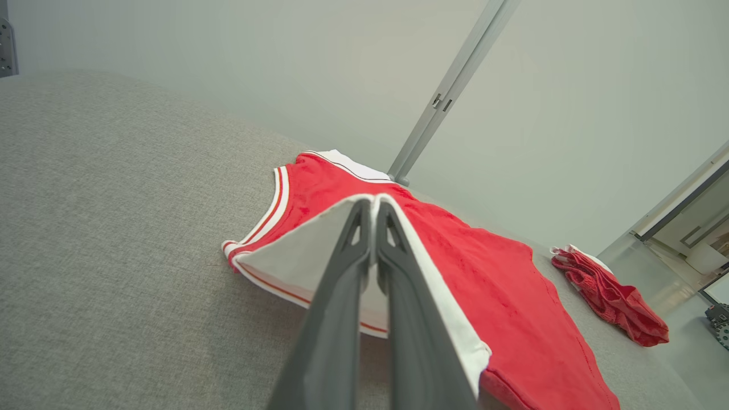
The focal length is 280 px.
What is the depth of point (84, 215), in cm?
18.7
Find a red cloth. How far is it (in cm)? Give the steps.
Pixel: (616, 302)
Edges: (598, 315), (621, 284)
Apparent size = sqrt((621 - 598)**2 + (315 - 284)**2) = 39 px
Physical size ~ 5.8 cm
Depth = focal length * physical size / apparent size = 280 * 5.8 / 39 = 41.6 cm
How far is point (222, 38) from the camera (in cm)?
59.8
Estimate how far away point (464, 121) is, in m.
0.752
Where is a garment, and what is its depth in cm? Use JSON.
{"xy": [507, 318], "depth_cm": 29.3}
